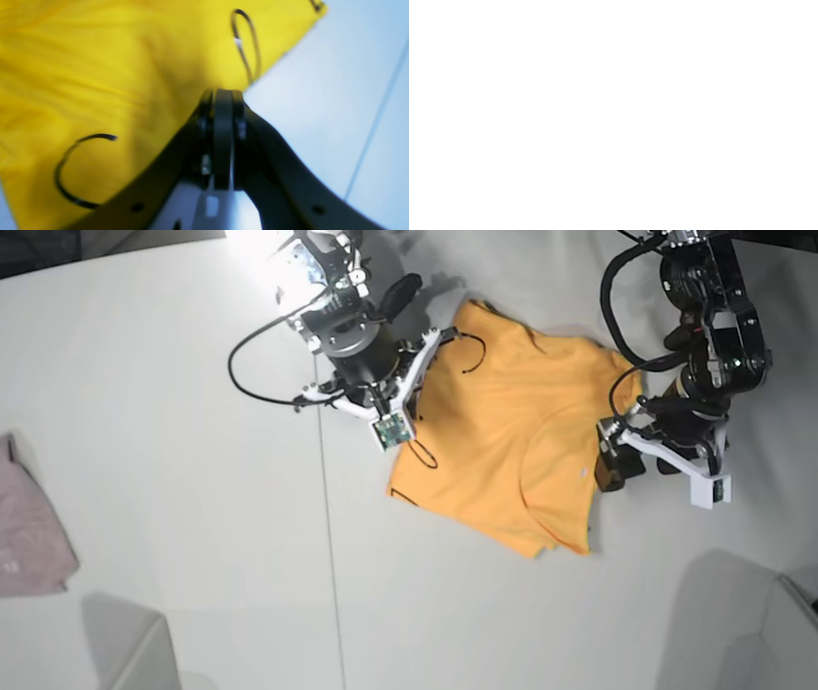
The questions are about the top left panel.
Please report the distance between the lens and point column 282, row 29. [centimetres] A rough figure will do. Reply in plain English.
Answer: From the lens, point column 282, row 29 is about 17 centimetres away.
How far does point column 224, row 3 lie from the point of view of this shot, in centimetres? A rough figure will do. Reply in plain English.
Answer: Seen from the camera, point column 224, row 3 lies at a depth of 17 centimetres.
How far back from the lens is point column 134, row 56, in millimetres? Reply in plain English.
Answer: Looking through the camera, point column 134, row 56 is about 166 millimetres away.
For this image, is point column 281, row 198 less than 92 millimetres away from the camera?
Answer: yes
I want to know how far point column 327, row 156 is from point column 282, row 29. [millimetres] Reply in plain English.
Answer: Measured in 3D, the distance from point column 327, row 156 to point column 282, row 29 is 100 millimetres.
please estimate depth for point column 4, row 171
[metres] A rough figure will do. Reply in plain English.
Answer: Along the camera's viewing axis, point column 4, row 171 is 0.16 metres out.
